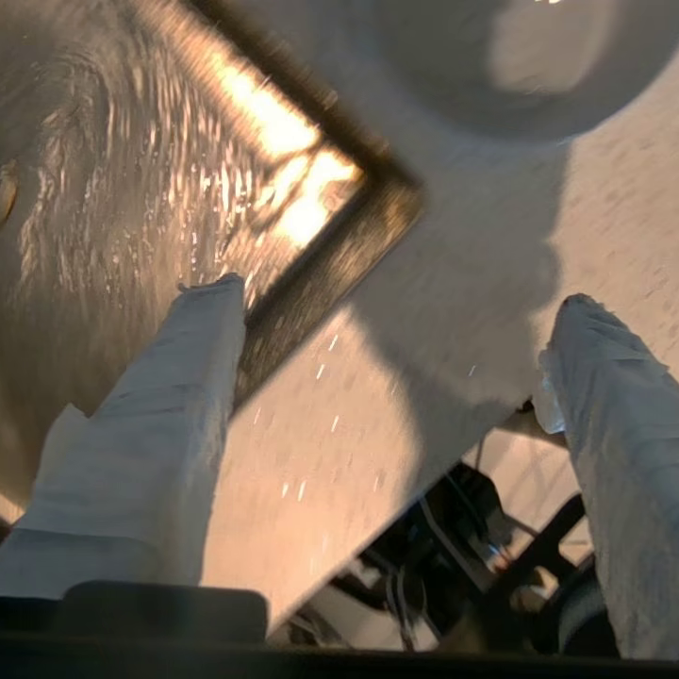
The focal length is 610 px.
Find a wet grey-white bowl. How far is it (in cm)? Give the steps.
Position in the image: (523, 67)
Endpoints: (391, 70), (660, 70)
Apparent size = 660 - 391 = 269 px
Actual size ≈ 11.4 cm
Distance from the camera = focal length * actual size / apparent size = 610 * 11.4 / 269 = 25.9 cm
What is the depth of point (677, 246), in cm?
28.0
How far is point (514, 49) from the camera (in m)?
0.26
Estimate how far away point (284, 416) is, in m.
0.33
